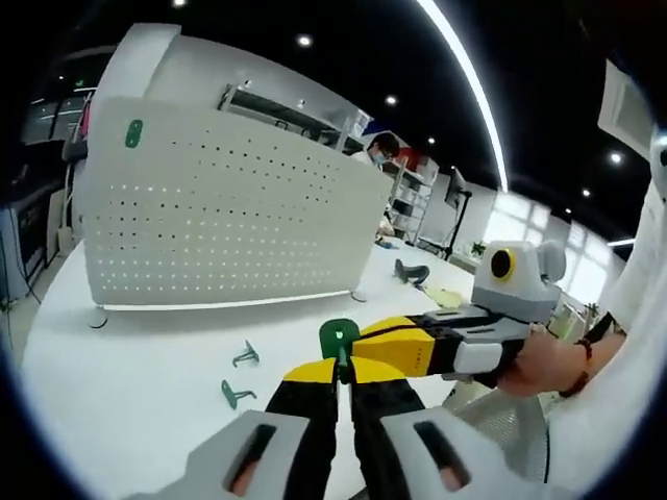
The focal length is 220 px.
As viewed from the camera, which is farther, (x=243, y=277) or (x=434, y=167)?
(x=434, y=167)

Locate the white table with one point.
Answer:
[125, 375]

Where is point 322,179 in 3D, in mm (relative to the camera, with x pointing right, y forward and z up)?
(-35, 448, 160)

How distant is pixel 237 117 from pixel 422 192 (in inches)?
194.41

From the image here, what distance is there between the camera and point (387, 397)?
0.065 meters

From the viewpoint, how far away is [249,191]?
359mm

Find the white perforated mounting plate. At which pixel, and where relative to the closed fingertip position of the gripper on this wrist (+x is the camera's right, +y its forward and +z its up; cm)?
[219,224], offset (-21.0, 22.3, 10.5)

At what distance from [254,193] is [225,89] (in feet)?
8.640

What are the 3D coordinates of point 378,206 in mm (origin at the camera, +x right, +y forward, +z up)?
(112, 602, 136)

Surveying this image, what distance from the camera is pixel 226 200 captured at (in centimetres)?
33.8

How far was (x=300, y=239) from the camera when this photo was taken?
479mm

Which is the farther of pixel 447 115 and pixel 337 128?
pixel 447 115

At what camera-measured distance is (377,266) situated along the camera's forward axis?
1.056m

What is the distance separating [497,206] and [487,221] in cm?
50.8

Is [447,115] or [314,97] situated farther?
[447,115]

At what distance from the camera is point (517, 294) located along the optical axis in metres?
0.125

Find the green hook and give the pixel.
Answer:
[339, 335]

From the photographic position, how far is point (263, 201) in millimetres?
385

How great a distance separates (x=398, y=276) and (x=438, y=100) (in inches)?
124.70

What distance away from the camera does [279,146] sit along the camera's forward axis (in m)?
0.356
